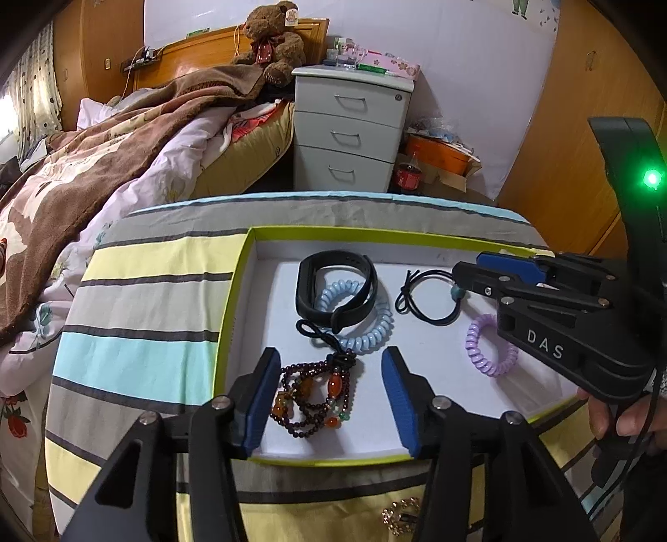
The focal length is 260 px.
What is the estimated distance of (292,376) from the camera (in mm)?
143

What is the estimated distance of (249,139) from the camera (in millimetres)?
664

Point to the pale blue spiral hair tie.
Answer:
[363, 325]

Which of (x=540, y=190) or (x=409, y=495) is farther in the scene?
(x=540, y=190)

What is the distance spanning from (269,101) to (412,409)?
1.049 metres

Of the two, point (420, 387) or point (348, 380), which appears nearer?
point (420, 387)

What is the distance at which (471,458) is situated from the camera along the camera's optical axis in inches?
1.95

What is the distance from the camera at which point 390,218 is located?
0.825 ft

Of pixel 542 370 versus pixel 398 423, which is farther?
pixel 542 370

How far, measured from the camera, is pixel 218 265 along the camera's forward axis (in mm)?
196

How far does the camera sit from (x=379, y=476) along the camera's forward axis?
116mm

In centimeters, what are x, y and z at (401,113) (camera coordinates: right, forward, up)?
(23.2, 66.9, 56.1)

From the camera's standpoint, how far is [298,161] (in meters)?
0.919

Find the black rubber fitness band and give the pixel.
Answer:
(334,288)

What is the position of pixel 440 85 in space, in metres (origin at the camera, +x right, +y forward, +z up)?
(0.520, 0.838, 0.945)

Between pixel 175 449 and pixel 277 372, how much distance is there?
5.7 centimetres

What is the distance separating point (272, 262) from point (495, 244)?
7.85 inches

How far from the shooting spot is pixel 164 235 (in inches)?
8.40

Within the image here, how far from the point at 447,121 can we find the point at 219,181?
1073mm
